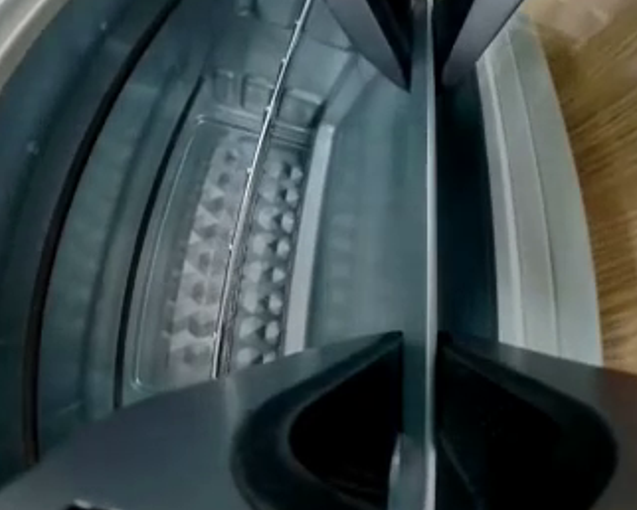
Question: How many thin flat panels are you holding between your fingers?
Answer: You are holding one thin flat panel.

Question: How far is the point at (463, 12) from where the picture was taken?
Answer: Somewhere near 7.4 centimeters.

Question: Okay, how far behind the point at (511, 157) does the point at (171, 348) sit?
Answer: Looks like 17.1 centimeters.

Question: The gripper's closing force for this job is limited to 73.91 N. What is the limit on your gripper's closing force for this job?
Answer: Your gripper's closing force is limited to 73.91 N.

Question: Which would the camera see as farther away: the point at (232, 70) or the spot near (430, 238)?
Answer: The point at (232, 70) is more distant.

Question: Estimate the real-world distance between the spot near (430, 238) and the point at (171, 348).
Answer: It's about 27.5 centimeters.

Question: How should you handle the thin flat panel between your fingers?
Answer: Grip it firmly and keep it level.

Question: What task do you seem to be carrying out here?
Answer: You seem to be moving a thin flat panel into or out of a box-like appliance.

